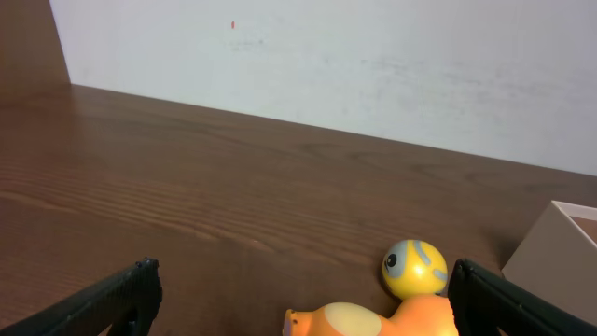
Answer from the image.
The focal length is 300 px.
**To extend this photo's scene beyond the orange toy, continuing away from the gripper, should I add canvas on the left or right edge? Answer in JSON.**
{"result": "right"}

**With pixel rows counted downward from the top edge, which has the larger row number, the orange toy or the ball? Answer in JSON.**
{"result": "the orange toy"}

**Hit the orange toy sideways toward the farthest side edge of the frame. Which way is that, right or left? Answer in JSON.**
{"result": "left"}

